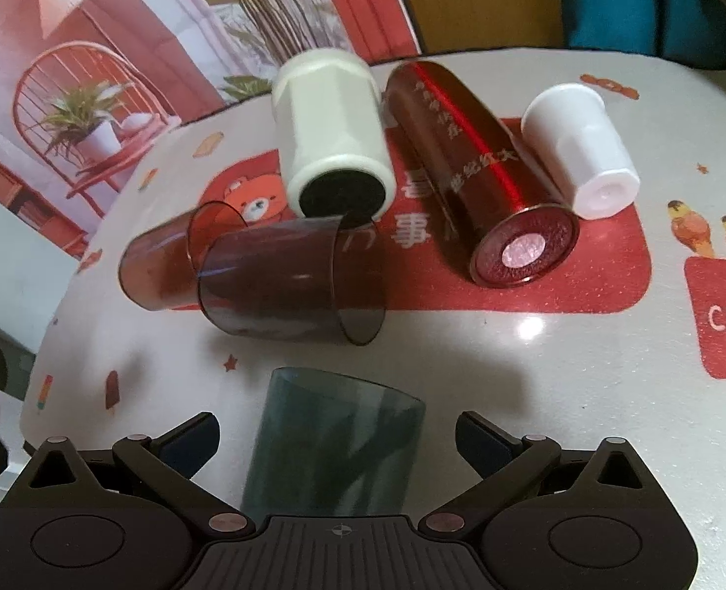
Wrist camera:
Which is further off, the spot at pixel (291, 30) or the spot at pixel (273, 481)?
The spot at pixel (291, 30), it's more distant.
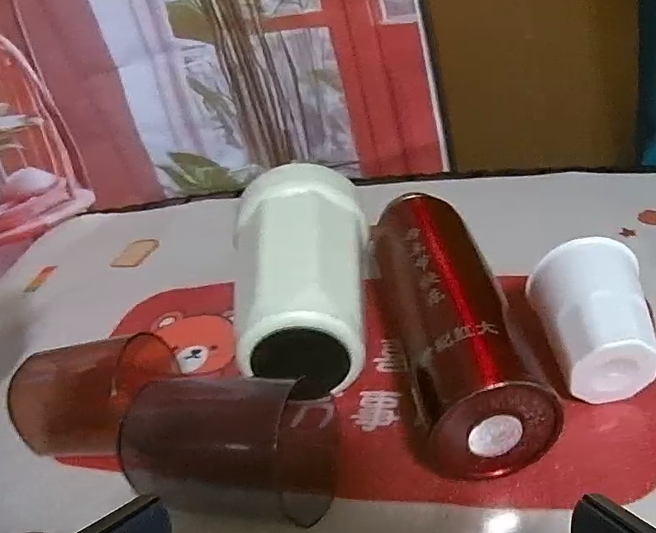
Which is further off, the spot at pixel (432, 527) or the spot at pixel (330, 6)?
The spot at pixel (330, 6), it's more distant.
